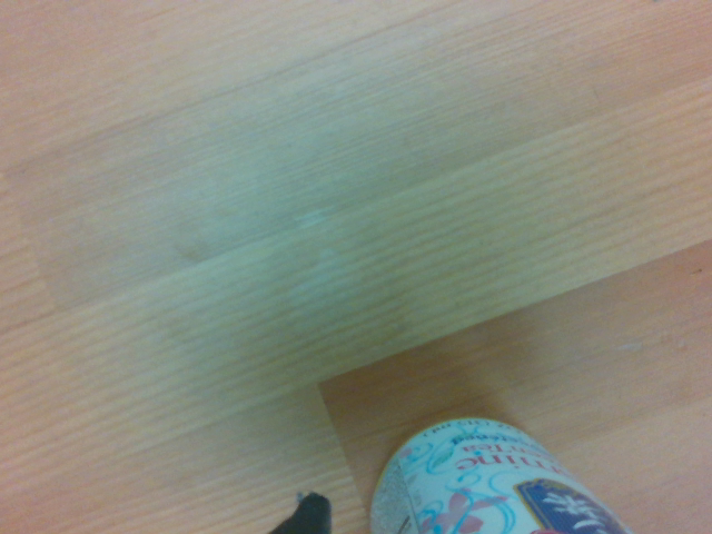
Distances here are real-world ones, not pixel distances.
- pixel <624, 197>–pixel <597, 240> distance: 1.4 centimetres
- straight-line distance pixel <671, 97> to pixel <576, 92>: 2.6 centimetres
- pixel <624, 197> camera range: 18.4 centimetres
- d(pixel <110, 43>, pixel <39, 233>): 5.3 centimetres
